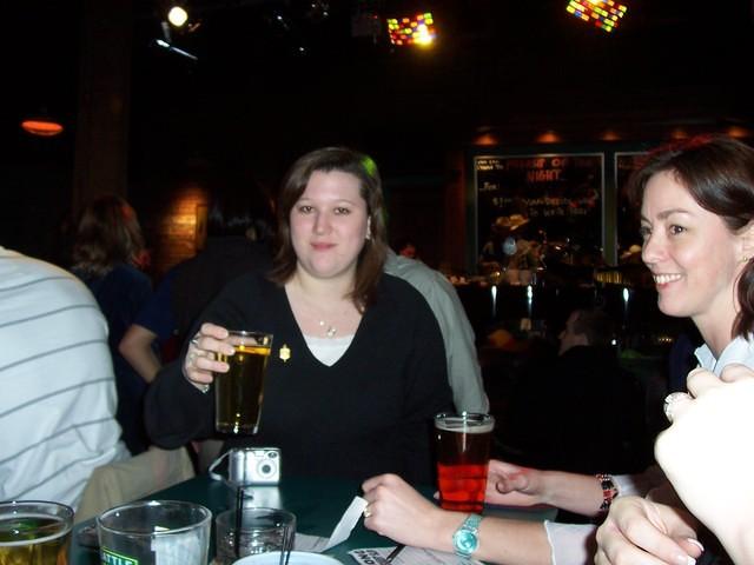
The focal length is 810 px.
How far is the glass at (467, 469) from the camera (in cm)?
117.0
